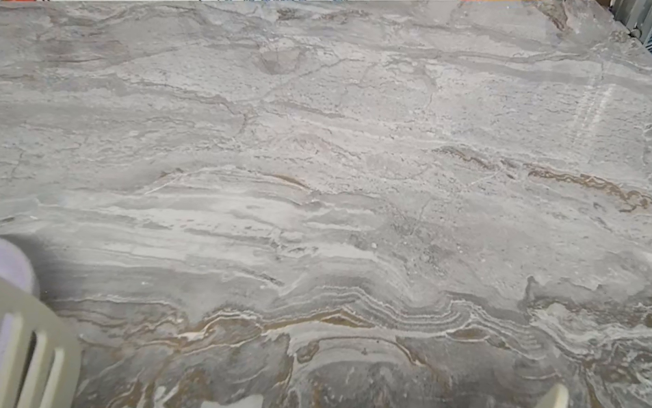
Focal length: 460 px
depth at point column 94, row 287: 20 cm
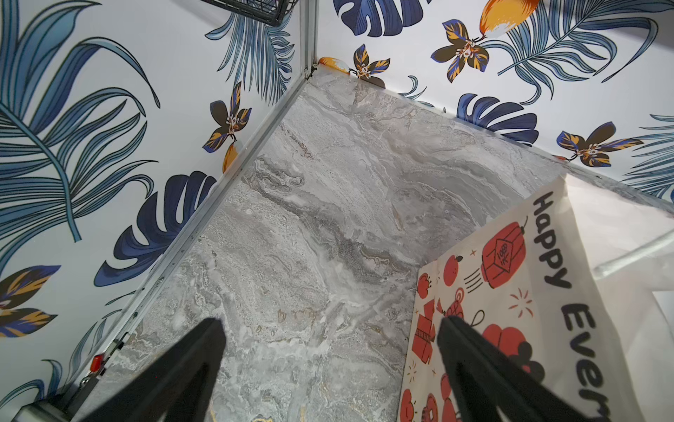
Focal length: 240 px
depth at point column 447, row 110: 58 cm
